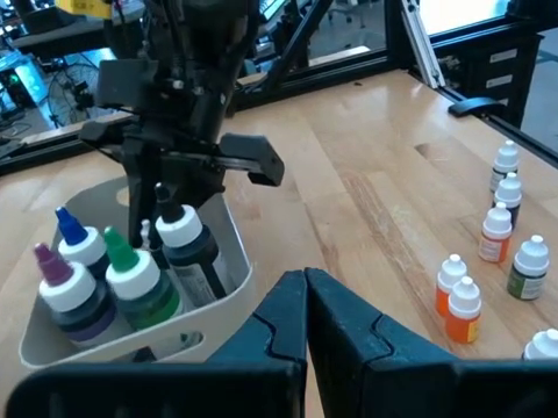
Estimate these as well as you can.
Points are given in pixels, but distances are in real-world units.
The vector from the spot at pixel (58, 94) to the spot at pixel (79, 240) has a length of 364.0 centimeters.
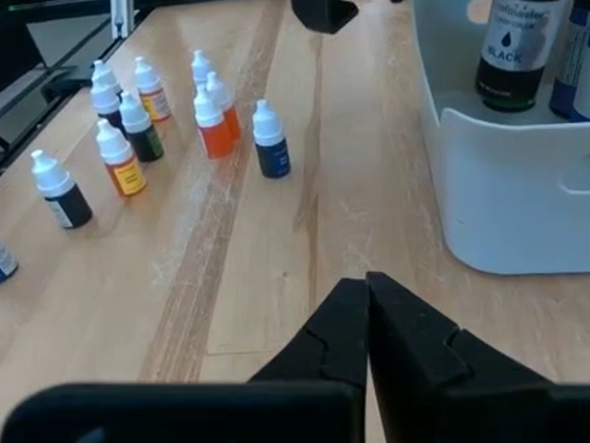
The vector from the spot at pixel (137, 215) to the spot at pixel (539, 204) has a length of 21.7 centimeters.
